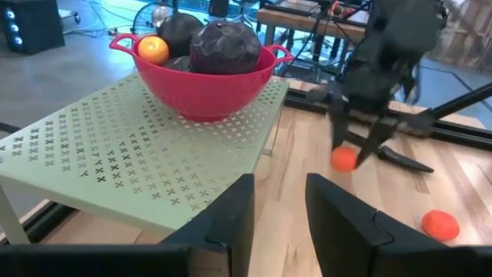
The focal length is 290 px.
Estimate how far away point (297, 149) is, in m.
0.543
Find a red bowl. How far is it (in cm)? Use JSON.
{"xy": [205, 96], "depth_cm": 26.6}
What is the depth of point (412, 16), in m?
0.356
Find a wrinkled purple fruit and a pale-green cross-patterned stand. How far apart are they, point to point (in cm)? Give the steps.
Wrinkled purple fruit: at (225, 47), depth ~ 24.8 cm
Pale-green cross-patterned stand: at (134, 164), depth ~ 24.6 cm
Offset across the image ~ 12.7 cm
Depth offset = 24.8 - 24.6 = 0.2 cm
Distance = sqrt(offset across the image**2 + depth offset**2) = sqrt(12.7**2 + 0.2**2) = 12.7 cm
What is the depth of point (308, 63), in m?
2.986
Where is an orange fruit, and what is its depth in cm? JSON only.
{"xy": [152, 48], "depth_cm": 28.2}
